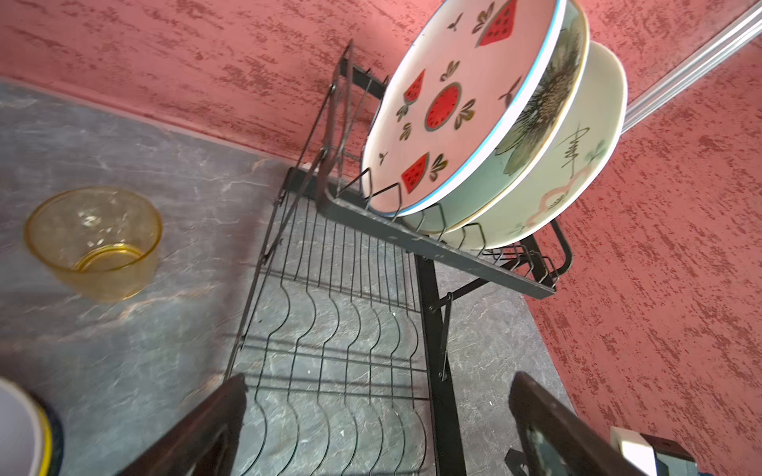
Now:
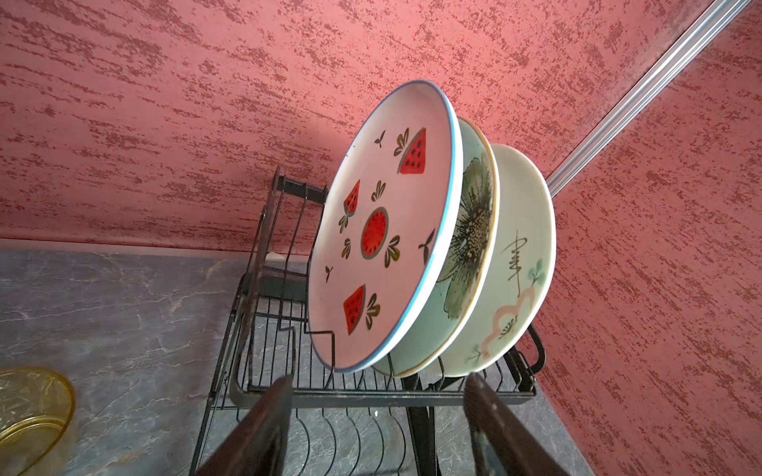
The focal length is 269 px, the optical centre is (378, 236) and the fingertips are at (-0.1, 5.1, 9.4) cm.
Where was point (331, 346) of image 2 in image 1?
[398, 194]
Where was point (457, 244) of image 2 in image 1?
[526, 117]
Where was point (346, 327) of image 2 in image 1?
[406, 190]
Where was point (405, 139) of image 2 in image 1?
[488, 14]
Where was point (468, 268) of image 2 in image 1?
[537, 131]
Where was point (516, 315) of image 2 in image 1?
[567, 191]
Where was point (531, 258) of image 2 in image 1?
[592, 142]
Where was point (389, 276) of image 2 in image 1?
[458, 135]
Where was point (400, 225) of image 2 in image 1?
[477, 90]
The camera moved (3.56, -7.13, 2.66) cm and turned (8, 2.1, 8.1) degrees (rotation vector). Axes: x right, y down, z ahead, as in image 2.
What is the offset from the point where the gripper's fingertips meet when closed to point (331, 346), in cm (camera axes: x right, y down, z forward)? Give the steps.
In image 1: (398, 194)
Lens distortion: small, but non-square pixels can throw off triangulation
Estimated depth ~ 19.7 cm
Right of the camera ~ -3.4 cm
Down from the camera ~ 7.6 cm
Offset = (right, down, depth) - fingertips = (-3.4, 7.6, 19.7) - (-0.1, 5.1, 9.4) = (-3.3, 2.5, 10.3) cm
Would the fingertips close on that exact spot? no
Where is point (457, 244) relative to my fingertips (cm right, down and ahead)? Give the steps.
In image 1: (526, 117)
Lens distortion: small, but non-square pixels can throw off triangulation
Estimated depth ~ 17.7 cm
Right of the camera = (x - centre x) * depth / focal length = (457 - 378) * 17.7 / 269 = 5.2 cm
Down from the camera = (y - centre y) * depth / focal length = (244 - 236) * 17.7 / 269 = 0.5 cm
Offset = (right, down, depth) - fingertips = (5.2, 0.5, 17.7) - (-0.1, 5.1, 9.4) = (5.3, -4.6, 8.3) cm
Would the fingertips close on that exact spot? no
